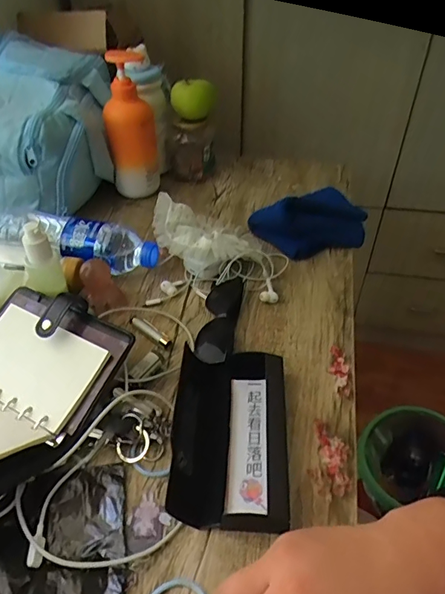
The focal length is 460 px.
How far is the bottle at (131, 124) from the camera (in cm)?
67.8
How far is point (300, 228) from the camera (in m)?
0.593
